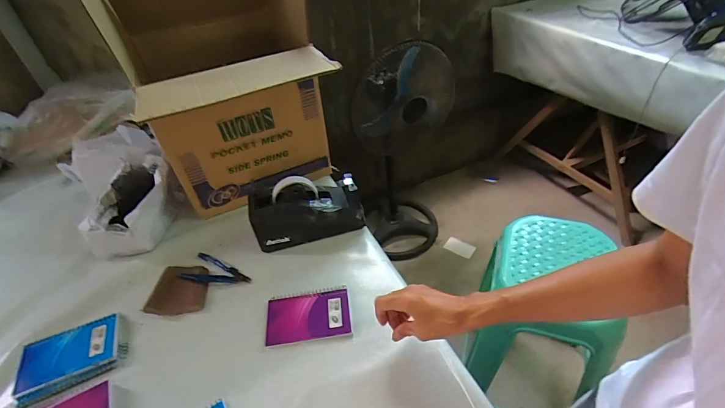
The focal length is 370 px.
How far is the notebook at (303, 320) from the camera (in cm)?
56.6
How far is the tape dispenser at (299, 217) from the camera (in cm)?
67.2
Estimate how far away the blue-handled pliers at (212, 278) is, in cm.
64.0
